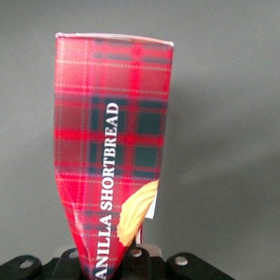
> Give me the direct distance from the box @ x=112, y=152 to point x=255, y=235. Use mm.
About 281 mm.
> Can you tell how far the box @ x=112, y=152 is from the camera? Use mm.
About 106 mm.
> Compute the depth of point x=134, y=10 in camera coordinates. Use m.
About 0.297 m.
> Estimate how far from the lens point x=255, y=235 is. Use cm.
About 32.2 cm.
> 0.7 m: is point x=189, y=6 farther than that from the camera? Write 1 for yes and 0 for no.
0
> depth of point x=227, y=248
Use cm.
About 32.6 cm.
